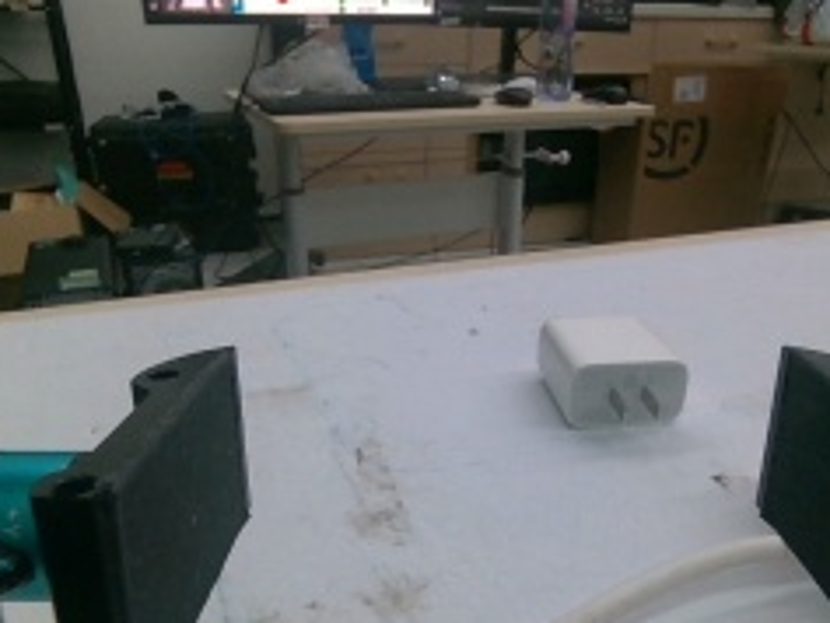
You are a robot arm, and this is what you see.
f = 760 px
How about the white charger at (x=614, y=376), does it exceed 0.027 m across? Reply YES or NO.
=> YES
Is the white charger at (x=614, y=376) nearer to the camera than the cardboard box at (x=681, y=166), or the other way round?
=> the white charger
